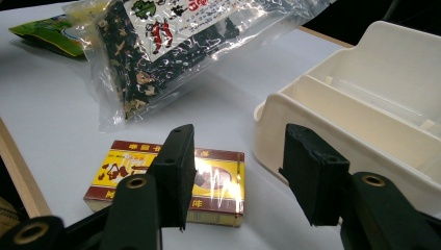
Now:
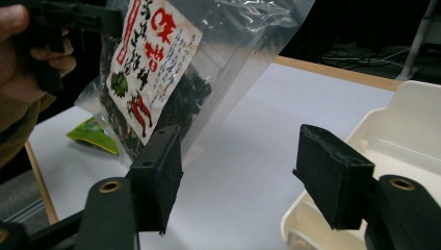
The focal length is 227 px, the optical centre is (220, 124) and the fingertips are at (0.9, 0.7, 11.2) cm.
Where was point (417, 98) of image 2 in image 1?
[381, 39]
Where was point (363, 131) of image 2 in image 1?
[330, 68]
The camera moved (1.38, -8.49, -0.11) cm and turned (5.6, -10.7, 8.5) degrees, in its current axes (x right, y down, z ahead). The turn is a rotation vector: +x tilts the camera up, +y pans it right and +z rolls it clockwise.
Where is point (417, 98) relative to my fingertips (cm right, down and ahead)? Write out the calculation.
Same point in image 1: (381, 39)
Lens distortion: small
With the camera's turn undone = (381, 39) rotated by (-5.6, 10.7, -8.5) degrees = (431, 23)
Disparity in y = 23 − 98 = -75 px
Pixels from centre = 23 − 124 = -101 px
Depth = (focal length × move down − pixels from centre × move ahead) ÷ disparity = (227 × (-8.49) − (-101) × (-0.11)) ÷ (-75) = (-1927.23 − 11.11) ÷ (-75) = -1938.34 ÷ (-75) = 25.8 cm
Right of the camera ≈ 22.7 cm
Down from the camera ≈ -3.1 cm
From the fingertips = (right, down, depth) − fingertips = (22.7, -3.1, 25.8) − (0.9, 0.7, 11.2) = (21.8, -3.8, 14.6) cm
Between the fingers? no
